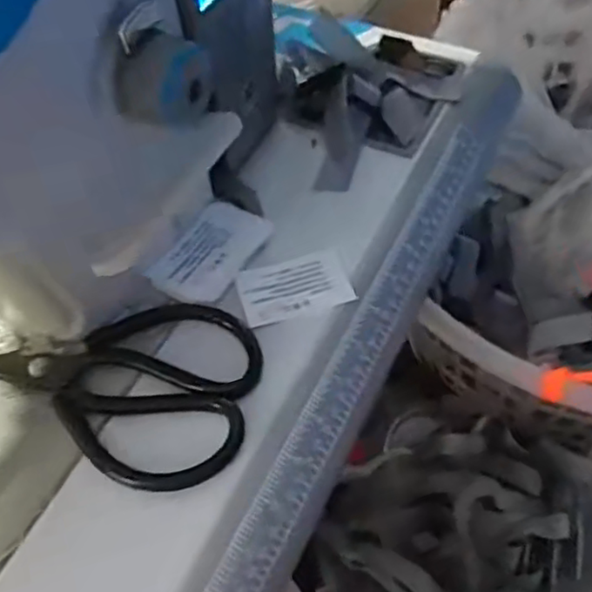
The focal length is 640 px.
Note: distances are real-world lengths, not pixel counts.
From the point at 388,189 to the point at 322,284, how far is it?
0.086 m

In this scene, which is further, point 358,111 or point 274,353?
point 358,111

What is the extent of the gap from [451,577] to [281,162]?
0.432 metres

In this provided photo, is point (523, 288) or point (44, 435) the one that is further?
point (523, 288)

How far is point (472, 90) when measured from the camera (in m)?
0.470

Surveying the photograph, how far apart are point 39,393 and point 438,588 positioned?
0.432 m

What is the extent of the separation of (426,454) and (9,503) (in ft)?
1.444

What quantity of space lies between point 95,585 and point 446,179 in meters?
0.341

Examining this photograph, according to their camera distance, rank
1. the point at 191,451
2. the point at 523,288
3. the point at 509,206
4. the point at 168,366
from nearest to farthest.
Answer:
1. the point at 191,451
2. the point at 168,366
3. the point at 523,288
4. the point at 509,206

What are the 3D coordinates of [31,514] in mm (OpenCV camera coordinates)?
(-132, 110, 323)

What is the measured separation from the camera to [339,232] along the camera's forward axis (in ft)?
1.343

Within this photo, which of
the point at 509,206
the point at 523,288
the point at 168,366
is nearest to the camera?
the point at 168,366

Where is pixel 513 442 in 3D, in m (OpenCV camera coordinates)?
(0.218, 0.147, 0.647)

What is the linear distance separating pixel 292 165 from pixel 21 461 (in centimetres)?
25.1

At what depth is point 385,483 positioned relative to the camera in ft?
2.178

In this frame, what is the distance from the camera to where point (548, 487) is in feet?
2.082

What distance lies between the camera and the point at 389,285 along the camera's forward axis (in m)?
0.394

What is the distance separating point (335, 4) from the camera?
138.9 centimetres

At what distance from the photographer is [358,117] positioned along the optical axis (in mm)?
440

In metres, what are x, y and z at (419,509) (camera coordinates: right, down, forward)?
(0.122, 0.212, 0.639)

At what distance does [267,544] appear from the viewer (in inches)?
12.44

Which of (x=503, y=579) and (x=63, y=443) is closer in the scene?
(x=63, y=443)

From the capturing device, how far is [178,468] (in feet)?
1.032
